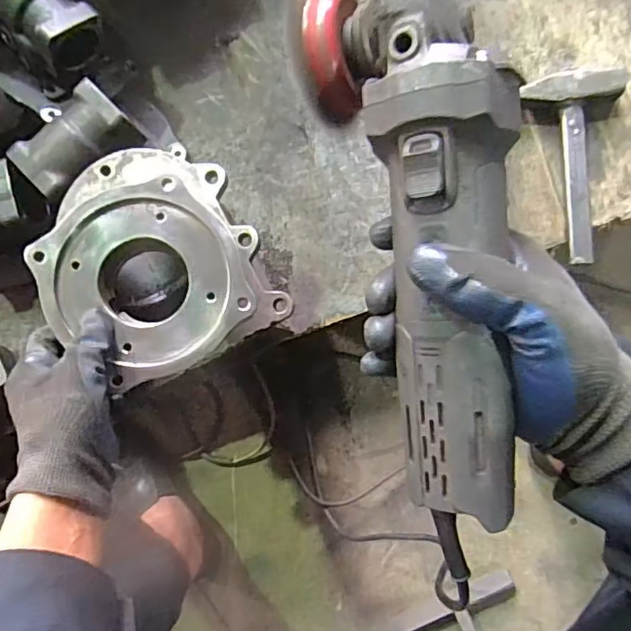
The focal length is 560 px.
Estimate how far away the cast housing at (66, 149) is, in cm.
62.8
